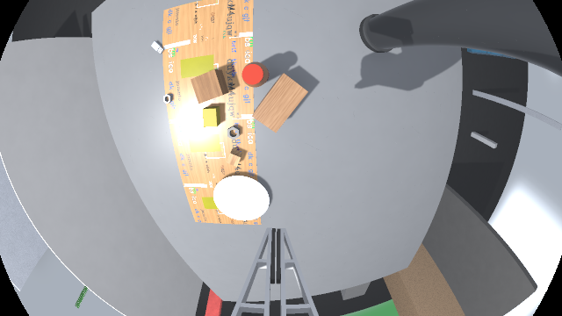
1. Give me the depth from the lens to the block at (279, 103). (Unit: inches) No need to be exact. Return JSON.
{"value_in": 12}
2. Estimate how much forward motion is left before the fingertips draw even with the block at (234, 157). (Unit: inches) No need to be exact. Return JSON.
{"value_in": 11}
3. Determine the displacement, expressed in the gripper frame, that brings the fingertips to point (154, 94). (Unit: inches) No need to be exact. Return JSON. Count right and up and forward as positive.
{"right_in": -11, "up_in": 3, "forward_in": 11}
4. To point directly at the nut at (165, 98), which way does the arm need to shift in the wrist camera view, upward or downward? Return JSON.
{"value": "up"}
